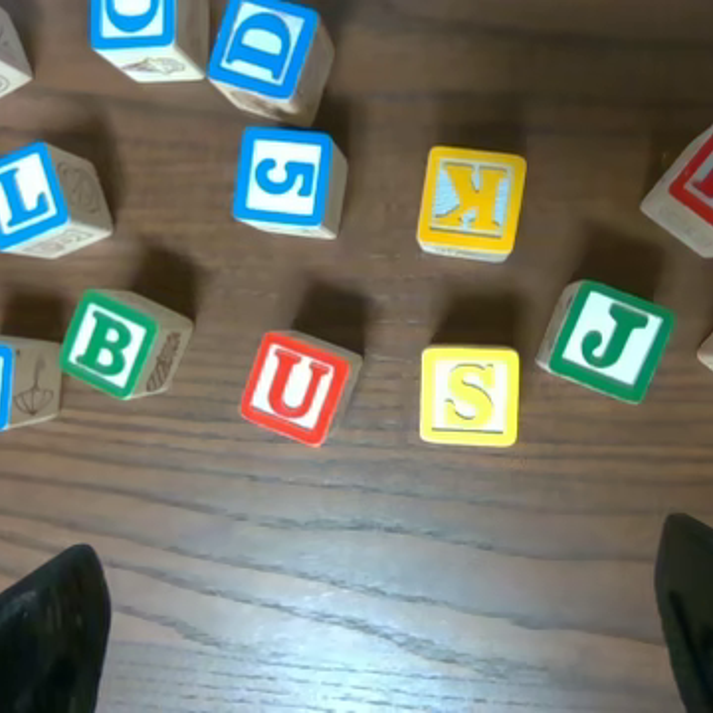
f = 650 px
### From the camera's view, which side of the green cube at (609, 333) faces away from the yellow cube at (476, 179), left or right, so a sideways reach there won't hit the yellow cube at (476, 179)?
Right.

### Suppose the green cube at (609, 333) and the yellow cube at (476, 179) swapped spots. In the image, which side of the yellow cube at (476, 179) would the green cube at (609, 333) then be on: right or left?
Left.

